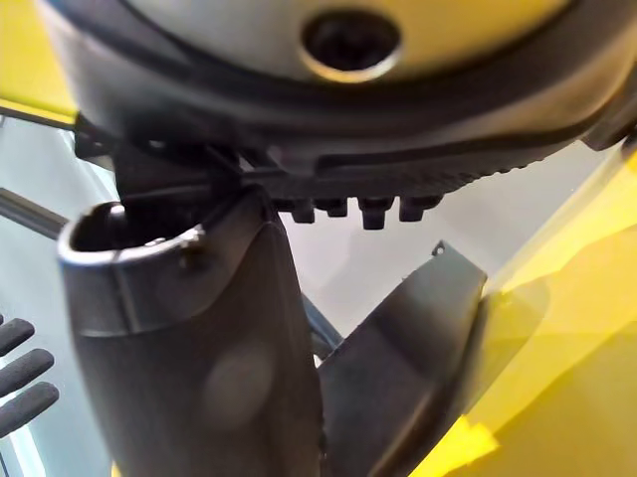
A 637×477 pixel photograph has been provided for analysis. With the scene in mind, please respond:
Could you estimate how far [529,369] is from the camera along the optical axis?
0.083m

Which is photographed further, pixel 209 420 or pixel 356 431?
pixel 356 431

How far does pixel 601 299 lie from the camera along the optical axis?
89 millimetres

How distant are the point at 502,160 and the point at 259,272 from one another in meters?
0.062

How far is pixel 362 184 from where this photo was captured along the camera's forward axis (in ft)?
0.262

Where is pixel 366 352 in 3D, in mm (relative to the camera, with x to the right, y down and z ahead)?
(17, 44, 120)

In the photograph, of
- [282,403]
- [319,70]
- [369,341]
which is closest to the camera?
[319,70]

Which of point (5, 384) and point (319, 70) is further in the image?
point (5, 384)

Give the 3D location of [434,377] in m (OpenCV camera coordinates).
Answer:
(0.040, 0.049, 0.109)

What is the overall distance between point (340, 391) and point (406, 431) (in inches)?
0.97

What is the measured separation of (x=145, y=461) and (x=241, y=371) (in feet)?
0.081

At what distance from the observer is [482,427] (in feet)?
0.260

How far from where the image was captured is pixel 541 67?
5.3 cm

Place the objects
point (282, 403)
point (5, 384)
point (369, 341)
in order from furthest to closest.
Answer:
point (5, 384) → point (369, 341) → point (282, 403)

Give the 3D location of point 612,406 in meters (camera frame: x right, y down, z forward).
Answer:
(0.070, 0.040, 0.071)

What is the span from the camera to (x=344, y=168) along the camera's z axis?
0.223ft

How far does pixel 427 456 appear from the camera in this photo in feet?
0.287

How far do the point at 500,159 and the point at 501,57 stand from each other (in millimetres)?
24

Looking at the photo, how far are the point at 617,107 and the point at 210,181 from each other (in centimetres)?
10.7

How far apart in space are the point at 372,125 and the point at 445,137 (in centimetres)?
1.5

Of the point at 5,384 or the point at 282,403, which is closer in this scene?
the point at 282,403

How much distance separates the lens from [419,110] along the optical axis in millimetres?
57

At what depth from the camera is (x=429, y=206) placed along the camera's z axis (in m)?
0.109
